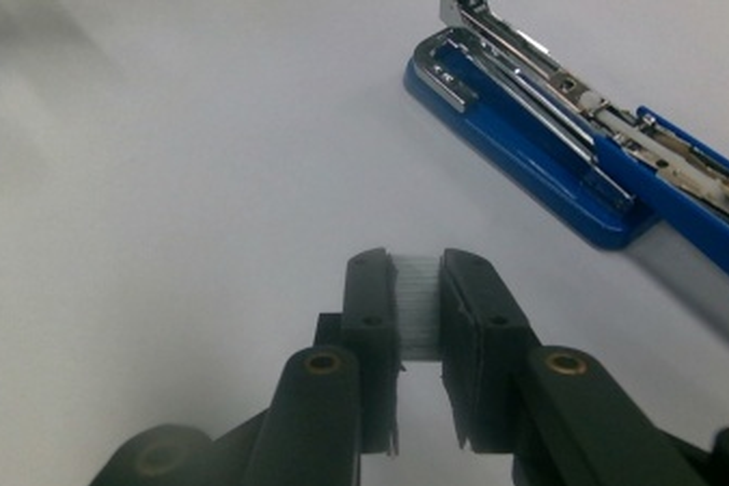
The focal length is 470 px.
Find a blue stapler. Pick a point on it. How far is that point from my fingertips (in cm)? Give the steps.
Where the fingertips would meet: at (409, 286), depth: about 11.2 cm
Blue stapler: at (615, 169), depth: about 16.8 cm
Ahead = object depth - fingertip depth = 16.8 - 11.2 = 5.6 cm
Right of the fingertips: about 7.9 cm
Down from the fingertips: about -3.9 cm
Distance = sqrt(ahead^2 + right^2 + down^2) = sqrt(5.6^2 + 7.9^2 + (-3.9)^2) = 10.4 cm
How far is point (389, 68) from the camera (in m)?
0.242
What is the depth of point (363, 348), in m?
0.076
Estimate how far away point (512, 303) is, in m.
0.081
